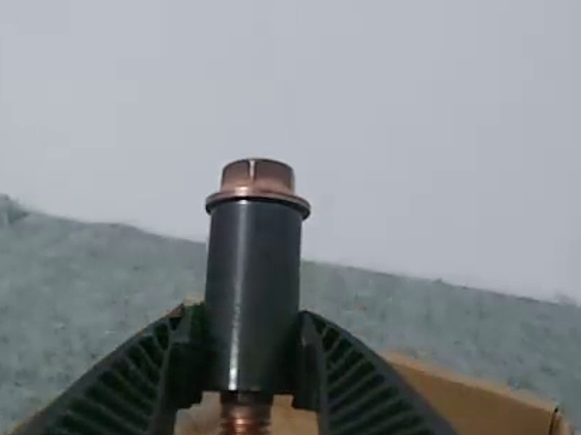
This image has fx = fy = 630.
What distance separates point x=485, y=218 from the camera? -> 15.8 in
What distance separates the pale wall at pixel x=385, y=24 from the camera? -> 15.0 in
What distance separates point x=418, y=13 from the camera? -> 14.6 in
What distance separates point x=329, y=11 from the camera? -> 15.3 in
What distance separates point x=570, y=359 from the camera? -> 13.4 in
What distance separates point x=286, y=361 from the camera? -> 4.6 in
